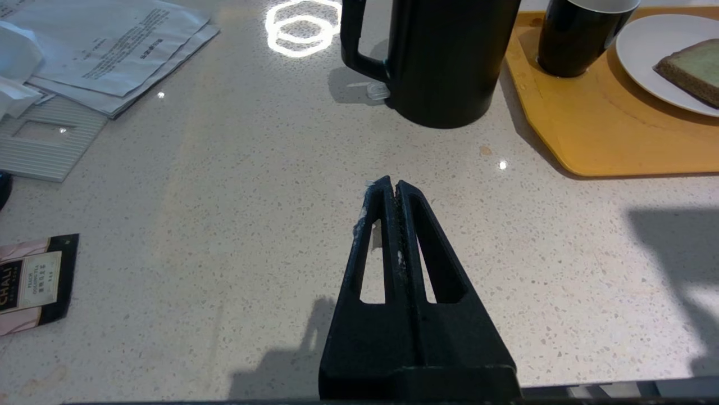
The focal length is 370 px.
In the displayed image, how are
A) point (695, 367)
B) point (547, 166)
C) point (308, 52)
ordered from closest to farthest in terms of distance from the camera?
point (695, 367), point (547, 166), point (308, 52)

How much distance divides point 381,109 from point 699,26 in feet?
1.548

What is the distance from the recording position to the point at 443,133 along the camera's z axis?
428 millimetres

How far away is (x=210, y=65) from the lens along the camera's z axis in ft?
1.614

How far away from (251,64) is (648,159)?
49.5 cm

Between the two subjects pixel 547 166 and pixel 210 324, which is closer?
pixel 210 324

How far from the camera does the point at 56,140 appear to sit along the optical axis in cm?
41.3

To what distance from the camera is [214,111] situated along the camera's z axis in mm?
446

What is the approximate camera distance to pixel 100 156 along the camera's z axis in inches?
16.05

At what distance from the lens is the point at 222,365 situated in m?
0.298

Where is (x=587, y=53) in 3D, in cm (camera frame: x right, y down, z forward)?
(27.4, -18.6, 43.6)

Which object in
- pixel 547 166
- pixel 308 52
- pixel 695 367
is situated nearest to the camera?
pixel 695 367

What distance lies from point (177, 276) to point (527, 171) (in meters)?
0.370

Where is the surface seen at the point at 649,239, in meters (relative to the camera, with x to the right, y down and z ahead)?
(0.283, 0.030, 0.354)

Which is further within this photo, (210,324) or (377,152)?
(377,152)

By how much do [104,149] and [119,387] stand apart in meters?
0.263

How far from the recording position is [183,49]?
50.2 cm

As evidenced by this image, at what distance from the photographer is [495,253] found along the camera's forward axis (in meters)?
0.348

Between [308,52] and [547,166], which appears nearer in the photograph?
[547,166]

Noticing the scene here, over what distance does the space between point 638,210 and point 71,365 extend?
54.4cm

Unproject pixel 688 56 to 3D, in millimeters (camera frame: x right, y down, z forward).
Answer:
(410, -189, 453)

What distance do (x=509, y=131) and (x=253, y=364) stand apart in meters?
0.364

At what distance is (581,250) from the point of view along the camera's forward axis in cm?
34.9
